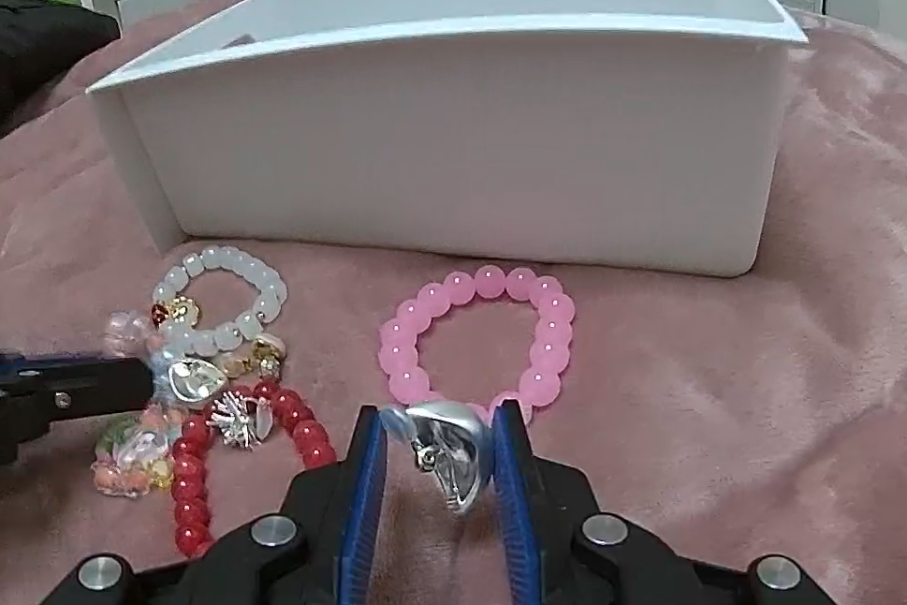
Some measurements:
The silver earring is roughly 2.2 cm across.
